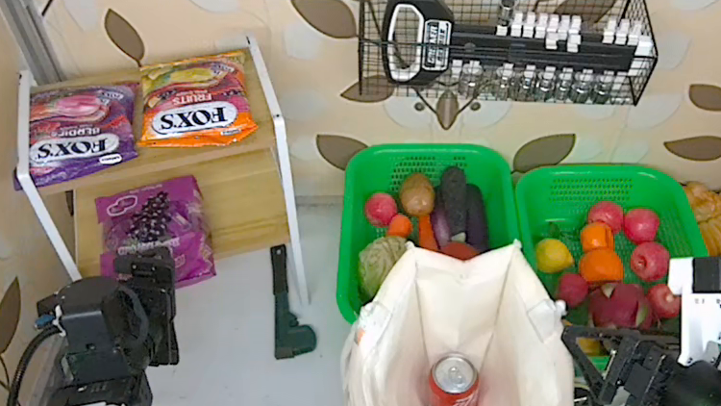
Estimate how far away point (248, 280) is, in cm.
110.6
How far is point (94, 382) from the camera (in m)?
0.671
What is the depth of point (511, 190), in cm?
110.7
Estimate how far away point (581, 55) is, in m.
0.831
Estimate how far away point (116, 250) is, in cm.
86.5
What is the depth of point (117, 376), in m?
0.661
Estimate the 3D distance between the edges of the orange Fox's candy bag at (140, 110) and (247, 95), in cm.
12.4
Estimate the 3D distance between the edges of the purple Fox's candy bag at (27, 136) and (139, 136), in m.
0.125
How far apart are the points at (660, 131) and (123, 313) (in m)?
0.871
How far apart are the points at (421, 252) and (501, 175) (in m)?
0.416
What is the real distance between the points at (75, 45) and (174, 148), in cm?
37.5
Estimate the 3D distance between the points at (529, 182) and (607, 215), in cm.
13.8
